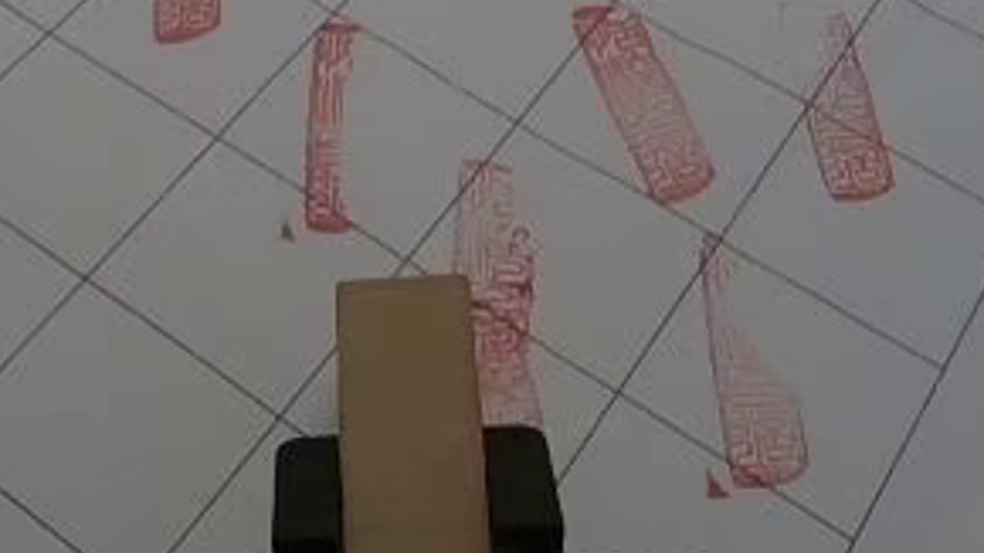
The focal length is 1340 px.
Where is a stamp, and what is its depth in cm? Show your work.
Pixel: (646, 106)
Edge pixels: (595, 3), (691, 194)
Apparent size = sqrt((691 - 595)^2 + (194 - 3)^2) = 214 px
True size: about 3.6 cm
Depth = focal length * true size / apparent size = 1340 * 3.6 / 214 = 22.5 cm
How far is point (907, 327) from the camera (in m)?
0.197
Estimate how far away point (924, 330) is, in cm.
19.7
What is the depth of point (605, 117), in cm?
21.4
